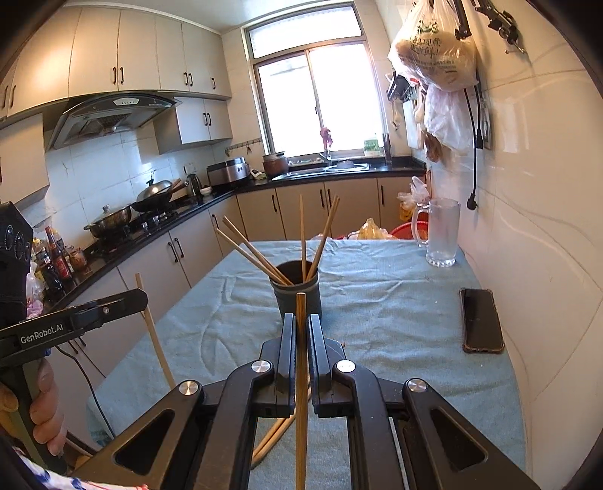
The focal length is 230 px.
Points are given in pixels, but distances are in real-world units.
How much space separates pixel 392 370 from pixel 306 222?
1.495 m

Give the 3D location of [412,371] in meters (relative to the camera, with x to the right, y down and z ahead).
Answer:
(0.164, 0.159, 0.273)

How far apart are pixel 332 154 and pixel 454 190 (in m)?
1.420

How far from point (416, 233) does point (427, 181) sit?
3.174ft

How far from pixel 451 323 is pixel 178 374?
48.2 centimetres

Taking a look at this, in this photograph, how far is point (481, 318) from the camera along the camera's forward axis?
30.2 centimetres

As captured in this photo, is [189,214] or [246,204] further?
[246,204]

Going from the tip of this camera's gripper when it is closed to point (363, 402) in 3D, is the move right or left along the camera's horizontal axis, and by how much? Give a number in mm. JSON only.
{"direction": "right", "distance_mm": 19}

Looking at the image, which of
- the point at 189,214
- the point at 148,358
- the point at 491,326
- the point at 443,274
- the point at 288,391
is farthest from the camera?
the point at 189,214

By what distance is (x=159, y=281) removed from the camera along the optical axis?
109.3cm

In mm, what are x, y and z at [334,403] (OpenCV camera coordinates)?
(12, 48, 66)

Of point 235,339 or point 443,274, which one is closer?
point 235,339

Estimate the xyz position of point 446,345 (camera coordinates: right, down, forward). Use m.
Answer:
(0.237, 0.134, 0.294)

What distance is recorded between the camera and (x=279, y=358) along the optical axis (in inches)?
3.29

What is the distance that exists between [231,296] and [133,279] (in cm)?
77.2

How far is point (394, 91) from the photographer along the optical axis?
1.200 meters

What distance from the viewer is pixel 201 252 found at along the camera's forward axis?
1.422 m

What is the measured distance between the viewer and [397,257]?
21.80 inches

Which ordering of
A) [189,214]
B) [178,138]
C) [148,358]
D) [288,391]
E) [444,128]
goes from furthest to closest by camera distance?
[178,138], [189,214], [444,128], [148,358], [288,391]

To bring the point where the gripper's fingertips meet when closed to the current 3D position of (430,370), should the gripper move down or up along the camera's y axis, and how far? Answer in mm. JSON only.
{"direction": "down", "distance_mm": 122}

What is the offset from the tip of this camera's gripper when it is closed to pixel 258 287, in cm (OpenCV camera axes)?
(-9.2, 2.6, 41.1)

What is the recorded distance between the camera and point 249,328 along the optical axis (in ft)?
1.376

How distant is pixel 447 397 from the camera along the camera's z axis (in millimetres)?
217

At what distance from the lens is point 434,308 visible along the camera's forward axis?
37.1cm

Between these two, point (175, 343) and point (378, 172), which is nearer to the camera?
point (175, 343)

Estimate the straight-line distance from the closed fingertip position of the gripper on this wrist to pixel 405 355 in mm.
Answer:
260

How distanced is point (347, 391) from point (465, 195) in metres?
0.888
